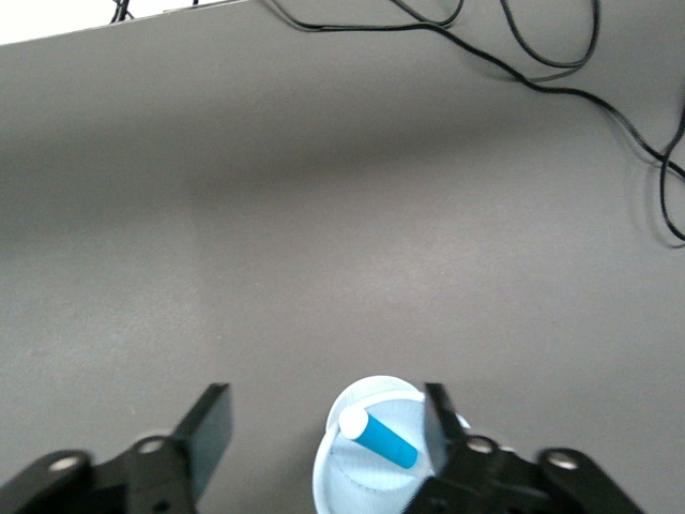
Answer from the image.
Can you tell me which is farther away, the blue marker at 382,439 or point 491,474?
The blue marker at 382,439
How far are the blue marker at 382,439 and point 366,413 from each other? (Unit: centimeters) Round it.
2 centimeters
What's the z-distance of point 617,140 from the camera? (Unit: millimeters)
360 millimeters
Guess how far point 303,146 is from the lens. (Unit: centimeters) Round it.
36 centimeters
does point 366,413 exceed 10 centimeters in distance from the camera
Yes
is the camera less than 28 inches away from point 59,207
Yes
